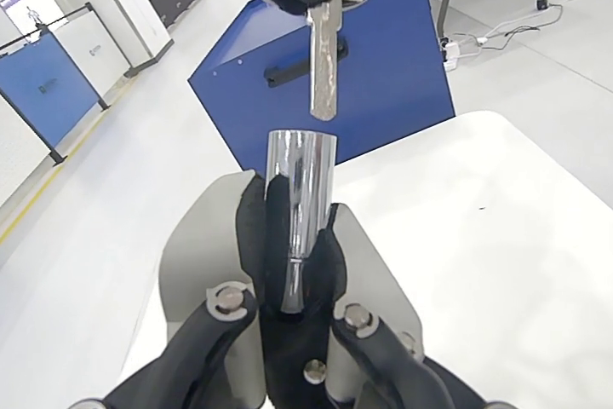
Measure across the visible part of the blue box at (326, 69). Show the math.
Actual span ≈ 39.9 cm
Edges: (213, 122), (432, 21)
Span in pixels = √((432 − 213)² + (122 − 21)²) = 241 px
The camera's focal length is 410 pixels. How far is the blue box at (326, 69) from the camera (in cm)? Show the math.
Depth = focal length × actual span / span in pixels = 410 × 39.9 / 241 = 67.9 cm
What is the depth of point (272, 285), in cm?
11.2
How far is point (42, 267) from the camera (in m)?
2.36
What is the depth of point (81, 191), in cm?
309.9
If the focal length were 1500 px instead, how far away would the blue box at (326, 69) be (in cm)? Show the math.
Depth = focal length × actual span / span in pixels = 1500 × 39.9 / 241 = 248.3 cm
